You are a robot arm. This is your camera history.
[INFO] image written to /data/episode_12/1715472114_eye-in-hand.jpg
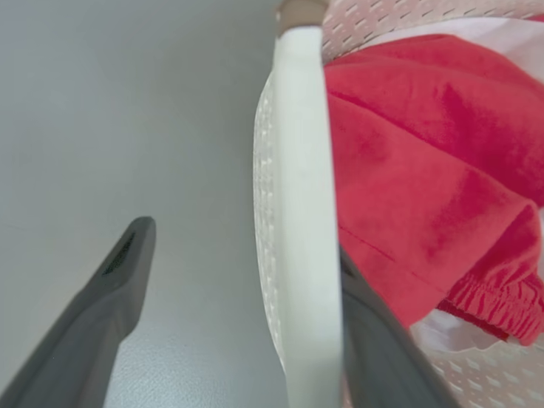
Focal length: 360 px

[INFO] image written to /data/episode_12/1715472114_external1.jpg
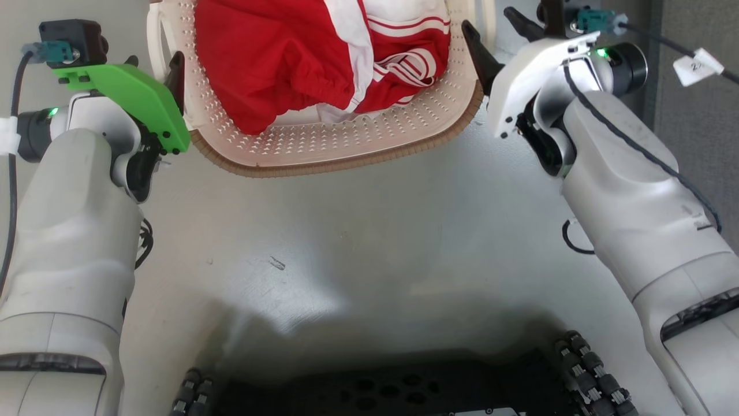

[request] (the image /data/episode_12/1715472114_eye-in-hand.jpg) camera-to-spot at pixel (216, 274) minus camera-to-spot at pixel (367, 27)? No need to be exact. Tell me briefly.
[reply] Around 54 mm deeper.
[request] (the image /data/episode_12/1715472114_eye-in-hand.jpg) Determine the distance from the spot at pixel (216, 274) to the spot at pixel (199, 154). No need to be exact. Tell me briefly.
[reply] Looks like 77 mm.
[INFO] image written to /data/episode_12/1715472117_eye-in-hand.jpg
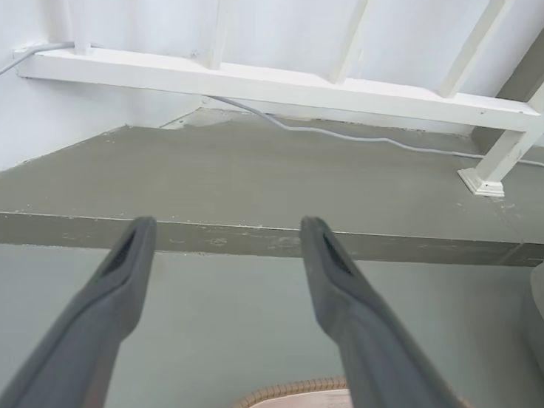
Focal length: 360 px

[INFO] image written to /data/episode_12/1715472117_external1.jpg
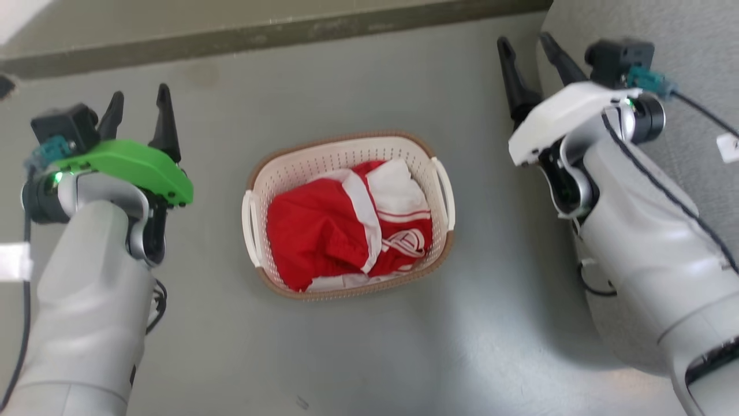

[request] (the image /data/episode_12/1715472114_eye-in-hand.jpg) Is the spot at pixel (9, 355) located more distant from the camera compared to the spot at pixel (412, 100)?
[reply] Yes.
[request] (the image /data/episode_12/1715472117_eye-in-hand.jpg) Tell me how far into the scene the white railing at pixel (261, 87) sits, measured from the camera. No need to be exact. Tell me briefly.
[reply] Maybe 558 mm.
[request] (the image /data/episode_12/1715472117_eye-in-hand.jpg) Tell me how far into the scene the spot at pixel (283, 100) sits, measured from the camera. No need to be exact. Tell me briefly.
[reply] Close to 576 mm.
